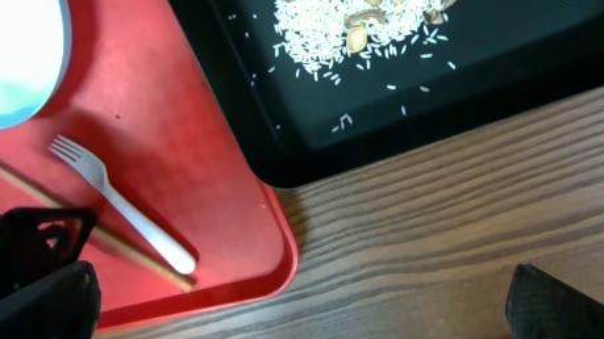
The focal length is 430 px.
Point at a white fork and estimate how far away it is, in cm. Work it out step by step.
Position in the image: (71, 153)
Endpoints: (56, 137), (194, 269)
Span in the image = √((194 - 56)² + (269 - 137)²) = 191 px
Physical span ≈ 16.3 cm
Depth = focal length · physical span / span in the image = 430 · 16.3 / 191 = 36.7 cm
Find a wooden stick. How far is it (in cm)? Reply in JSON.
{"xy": [141, 258], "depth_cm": 38.1}
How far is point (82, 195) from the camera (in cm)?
37.6
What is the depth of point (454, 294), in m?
0.32
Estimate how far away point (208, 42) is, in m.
0.29
